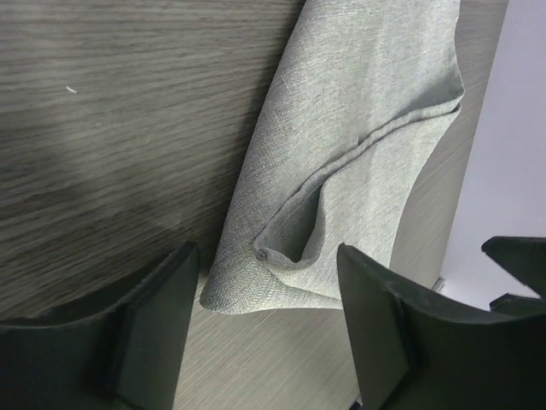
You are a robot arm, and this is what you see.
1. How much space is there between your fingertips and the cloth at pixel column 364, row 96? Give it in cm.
13.5 centimetres
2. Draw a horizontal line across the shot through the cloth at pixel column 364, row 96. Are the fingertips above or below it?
below
